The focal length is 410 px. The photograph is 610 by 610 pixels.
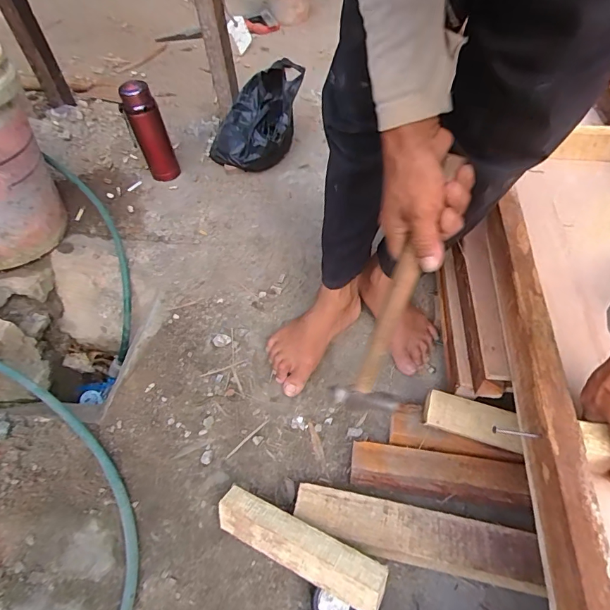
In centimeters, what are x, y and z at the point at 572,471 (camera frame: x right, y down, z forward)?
(26.2, 16.3, 39.7)

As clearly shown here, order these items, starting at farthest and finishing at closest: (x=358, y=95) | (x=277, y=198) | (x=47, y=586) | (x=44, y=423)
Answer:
(x=277, y=198) → (x=44, y=423) → (x=47, y=586) → (x=358, y=95)

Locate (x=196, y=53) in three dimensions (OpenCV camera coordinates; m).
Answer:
(-0.416, -0.962, 1.550)

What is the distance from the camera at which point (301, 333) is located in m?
0.720

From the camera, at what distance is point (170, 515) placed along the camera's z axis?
59.8 centimetres

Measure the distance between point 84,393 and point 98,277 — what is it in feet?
0.892

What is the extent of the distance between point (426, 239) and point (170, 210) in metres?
0.783

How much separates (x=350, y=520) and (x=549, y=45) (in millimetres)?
596

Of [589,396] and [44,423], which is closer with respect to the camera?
[589,396]

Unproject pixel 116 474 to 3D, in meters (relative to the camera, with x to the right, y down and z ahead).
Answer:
(-0.288, 0.259, 0.620)

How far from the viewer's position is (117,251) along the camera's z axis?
0.879 m

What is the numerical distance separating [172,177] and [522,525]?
1.077 m

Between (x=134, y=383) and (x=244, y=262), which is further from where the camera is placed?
(x=244, y=262)

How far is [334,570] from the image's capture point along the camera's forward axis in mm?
488

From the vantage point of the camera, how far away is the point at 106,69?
4.980 ft

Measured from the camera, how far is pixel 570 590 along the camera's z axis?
0.357 metres

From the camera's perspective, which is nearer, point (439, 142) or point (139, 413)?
point (439, 142)

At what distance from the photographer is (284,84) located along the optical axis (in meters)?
1.060

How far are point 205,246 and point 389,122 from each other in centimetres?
63.5

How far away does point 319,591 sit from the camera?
0.518 meters

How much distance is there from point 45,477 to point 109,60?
5.083ft

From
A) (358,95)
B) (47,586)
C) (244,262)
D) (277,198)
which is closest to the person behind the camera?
(358,95)

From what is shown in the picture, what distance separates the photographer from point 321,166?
1114 mm
